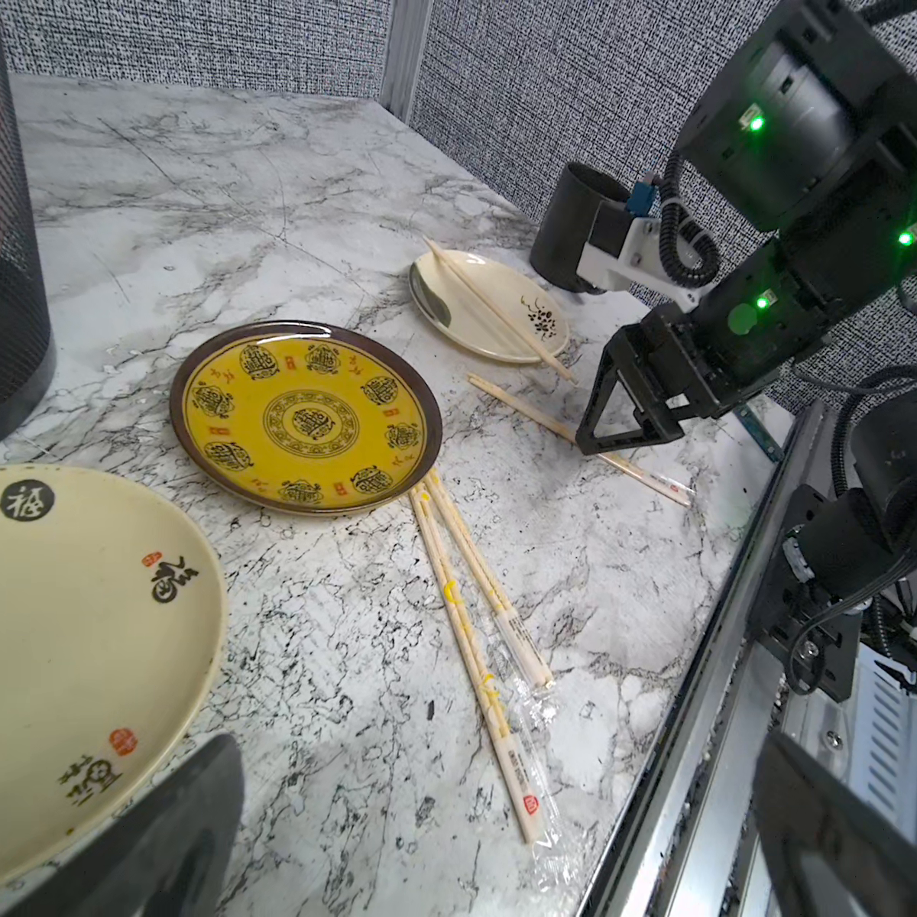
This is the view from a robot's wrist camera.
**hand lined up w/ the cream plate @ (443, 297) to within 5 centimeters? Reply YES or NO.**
YES.

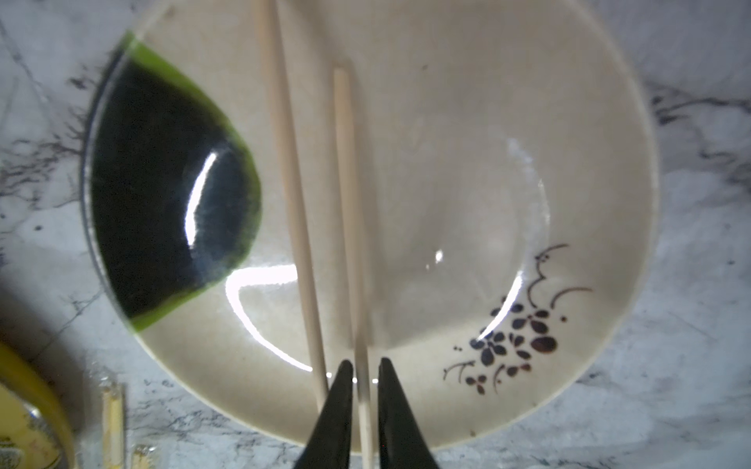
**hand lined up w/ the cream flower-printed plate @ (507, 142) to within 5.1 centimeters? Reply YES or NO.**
NO.

